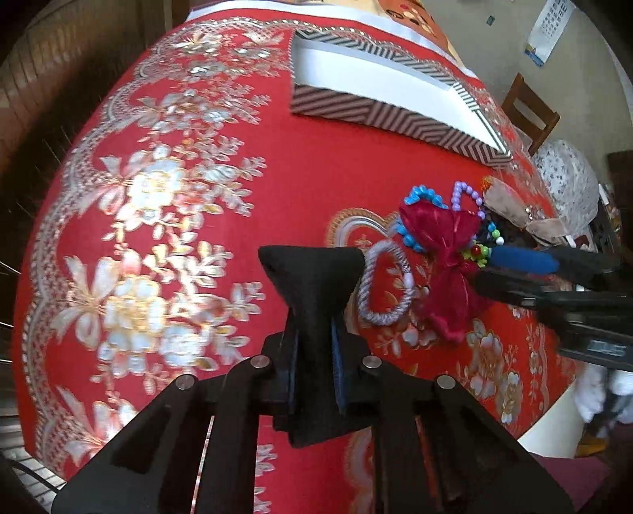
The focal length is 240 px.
(1) What's the range from the camera to the spot at pixel (x=338, y=442), in centimetres?
Solution: 12.3 cm.
(2) is the spot at pixel (x=444, y=178) closer than 53 cm to the camera
True or false?
Solution: True.
(3) Which lies at a shorter distance from the camera: the spot at pixel (x=230, y=59) or the spot at pixel (x=178, y=236)?
Solution: The spot at pixel (x=178, y=236).
(4) Of the spot at pixel (x=132, y=335) and the spot at pixel (x=255, y=112), which sits deeper in the scene?
Solution: The spot at pixel (x=255, y=112).
(5) What's the distance from my viewpoint to the spot at pixel (x=277, y=187), in centimetres?
Solution: 17.9 cm.
